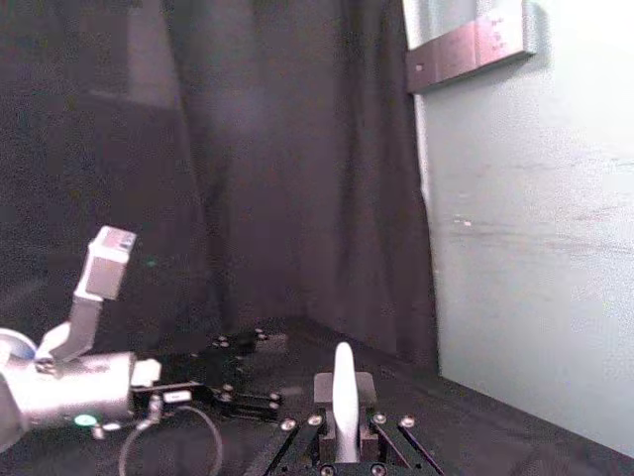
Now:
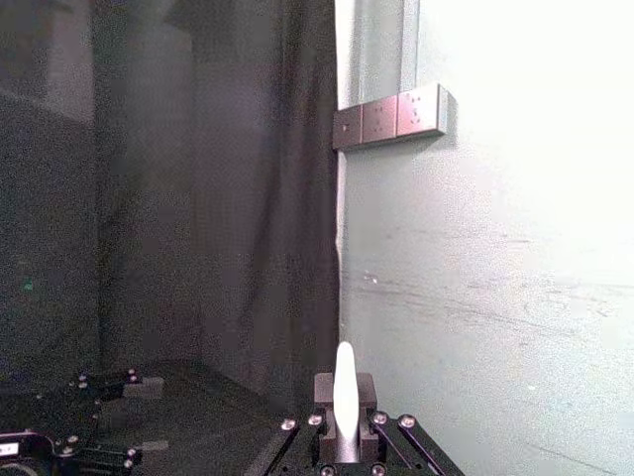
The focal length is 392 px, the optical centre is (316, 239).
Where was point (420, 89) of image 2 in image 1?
[501, 8]
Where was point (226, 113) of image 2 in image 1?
[297, 76]
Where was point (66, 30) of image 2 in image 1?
[145, 26]
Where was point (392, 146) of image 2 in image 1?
[474, 78]
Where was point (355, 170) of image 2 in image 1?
[434, 111]
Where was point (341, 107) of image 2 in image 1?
[412, 46]
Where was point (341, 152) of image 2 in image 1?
[417, 94]
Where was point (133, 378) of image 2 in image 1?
[261, 336]
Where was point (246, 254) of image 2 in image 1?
[334, 213]
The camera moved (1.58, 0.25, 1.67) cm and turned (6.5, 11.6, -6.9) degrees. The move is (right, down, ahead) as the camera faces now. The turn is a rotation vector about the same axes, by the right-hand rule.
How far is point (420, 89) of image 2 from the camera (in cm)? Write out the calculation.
Same point in image 1: (501, 8)
Lens distortion: small
With the camera's turn undone = (501, 8) rotated by (-6.5, -11.6, 6.9) degrees = (425, 94)
Disparity in x = 425 - 420 = 5 px, too small to triangulate
Estimated depth ≈ 72.7 cm
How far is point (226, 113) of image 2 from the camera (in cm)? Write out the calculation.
Same point in image 1: (297, 76)
Lens distortion: small
With the camera's turn undone = (297, 76) rotated by (-6.5, -11.6, 6.9) degrees = (235, 117)
Disparity in x = 235 - 226 = 9 px, too small to triangulate
Estimated depth ≈ 80.6 cm
